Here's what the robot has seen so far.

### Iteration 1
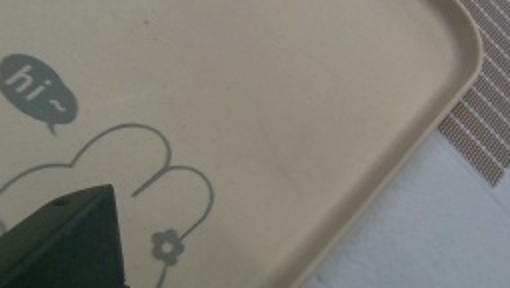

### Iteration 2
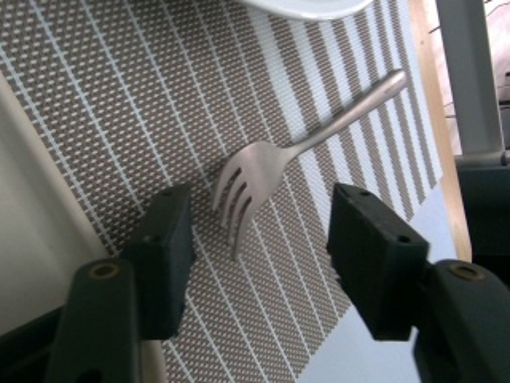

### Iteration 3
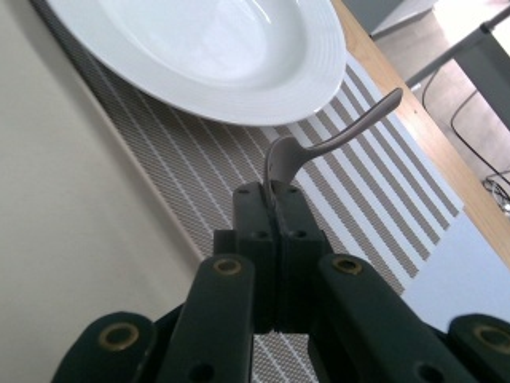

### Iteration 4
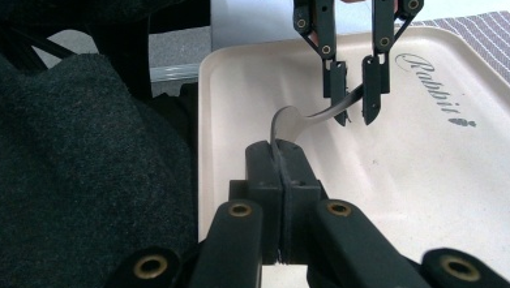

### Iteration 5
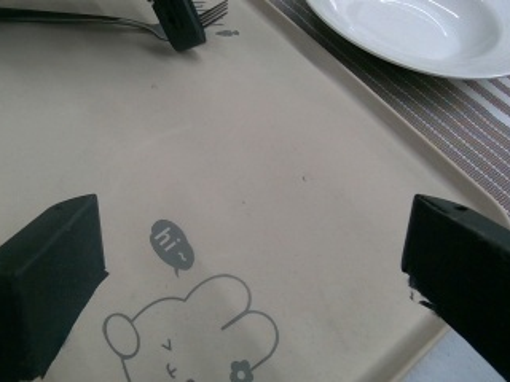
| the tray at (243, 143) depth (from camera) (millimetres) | 228 |
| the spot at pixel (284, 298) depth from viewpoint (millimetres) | 181 |
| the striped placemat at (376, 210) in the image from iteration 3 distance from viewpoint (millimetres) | 260 |
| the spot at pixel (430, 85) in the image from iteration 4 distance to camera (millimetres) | 266 |
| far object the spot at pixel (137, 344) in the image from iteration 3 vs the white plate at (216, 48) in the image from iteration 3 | white plate at (216, 48) in the image from iteration 3 |
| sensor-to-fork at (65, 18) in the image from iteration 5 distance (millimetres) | 259 |
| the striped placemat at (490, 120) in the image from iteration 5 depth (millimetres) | 291 |
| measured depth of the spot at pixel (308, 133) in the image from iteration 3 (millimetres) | 256 |
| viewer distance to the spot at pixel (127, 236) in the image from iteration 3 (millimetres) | 160 |
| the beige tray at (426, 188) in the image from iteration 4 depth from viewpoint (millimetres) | 203 |
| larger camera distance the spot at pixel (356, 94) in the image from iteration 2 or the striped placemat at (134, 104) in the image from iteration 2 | spot at pixel (356, 94) in the image from iteration 2 |
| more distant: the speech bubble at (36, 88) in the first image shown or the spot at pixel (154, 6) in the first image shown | spot at pixel (154, 6) in the first image shown |
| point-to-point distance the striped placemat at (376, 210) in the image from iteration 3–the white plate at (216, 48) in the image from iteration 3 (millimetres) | 162 |
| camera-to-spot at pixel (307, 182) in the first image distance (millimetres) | 173 |
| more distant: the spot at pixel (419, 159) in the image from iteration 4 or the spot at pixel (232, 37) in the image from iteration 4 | spot at pixel (232, 37) in the image from iteration 4 |
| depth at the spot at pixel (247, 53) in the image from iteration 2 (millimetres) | 132 |
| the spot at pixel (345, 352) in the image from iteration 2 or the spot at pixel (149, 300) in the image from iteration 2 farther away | spot at pixel (345, 352) in the image from iteration 2 |
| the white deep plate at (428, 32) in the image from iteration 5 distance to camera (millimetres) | 327 |
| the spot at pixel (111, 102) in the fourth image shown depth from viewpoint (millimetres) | 209 |
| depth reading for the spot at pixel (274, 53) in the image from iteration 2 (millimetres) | 143 |
